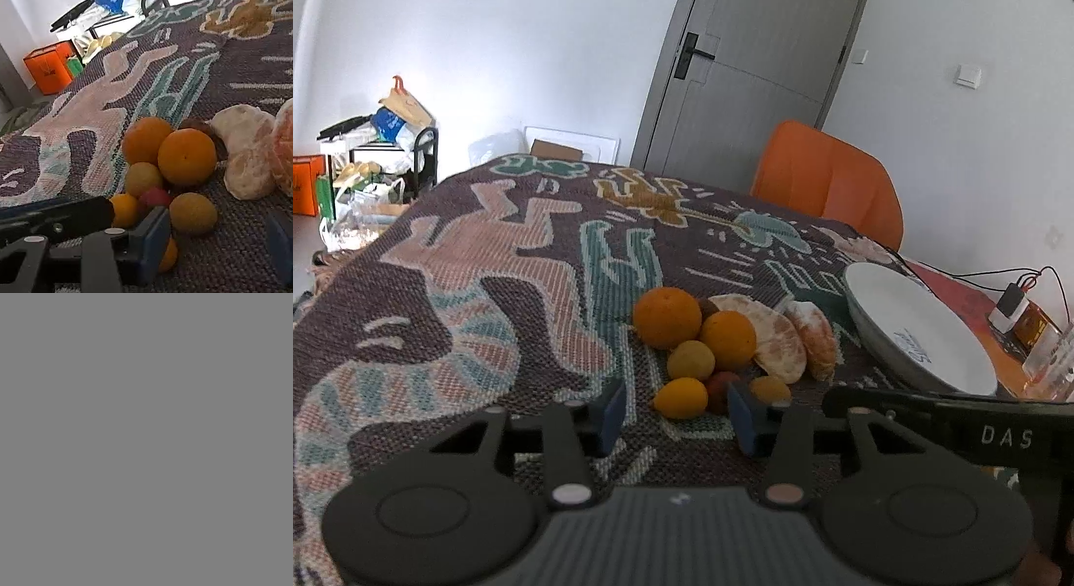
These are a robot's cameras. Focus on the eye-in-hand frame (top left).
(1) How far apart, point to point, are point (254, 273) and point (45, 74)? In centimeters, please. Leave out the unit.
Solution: 262.6
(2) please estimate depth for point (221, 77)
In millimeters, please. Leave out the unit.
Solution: 332
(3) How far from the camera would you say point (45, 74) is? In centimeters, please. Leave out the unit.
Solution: 260.8
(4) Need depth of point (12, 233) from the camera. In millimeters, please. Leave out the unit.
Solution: 144
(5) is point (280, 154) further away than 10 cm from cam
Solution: yes
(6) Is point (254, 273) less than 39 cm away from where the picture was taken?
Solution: yes
